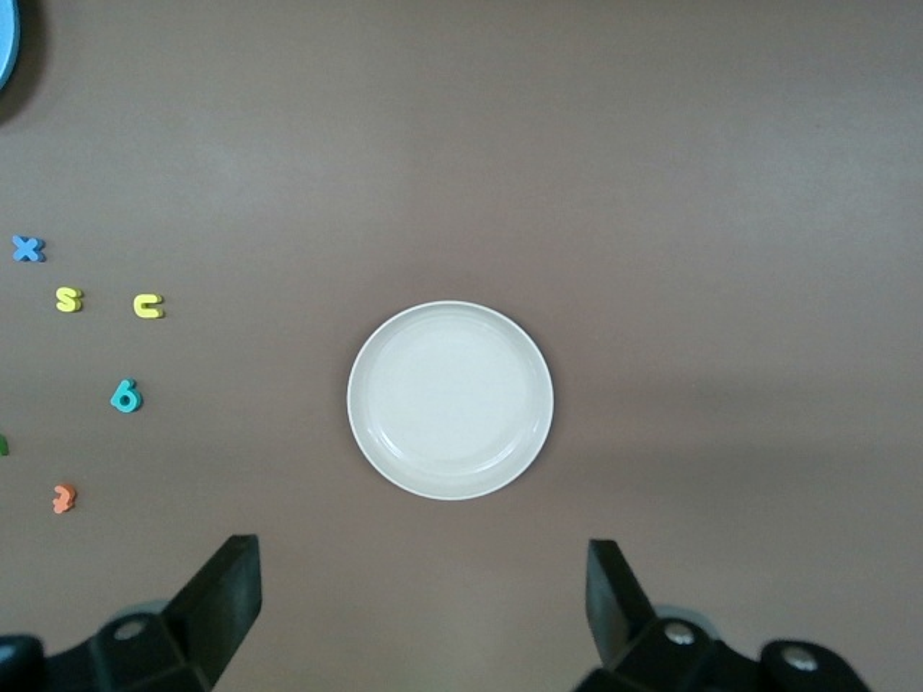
forward reach from the fingertips to the empty beige plate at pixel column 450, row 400: 39.1 cm
